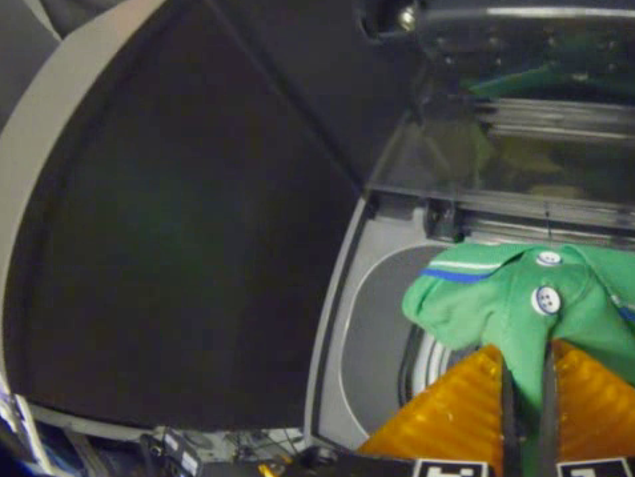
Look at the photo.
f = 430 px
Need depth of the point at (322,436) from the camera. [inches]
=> It's about 12.4 inches away.
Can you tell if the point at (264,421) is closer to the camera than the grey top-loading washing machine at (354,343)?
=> No
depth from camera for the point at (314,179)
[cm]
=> The camera is 38.9 centimeters from the point at (314,179).
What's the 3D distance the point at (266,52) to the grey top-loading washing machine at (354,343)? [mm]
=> Best guess: 223 millimeters.
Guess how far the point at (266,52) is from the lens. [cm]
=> It's 21.5 centimeters away.
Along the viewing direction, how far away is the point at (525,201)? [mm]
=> Looks like 237 millimeters.
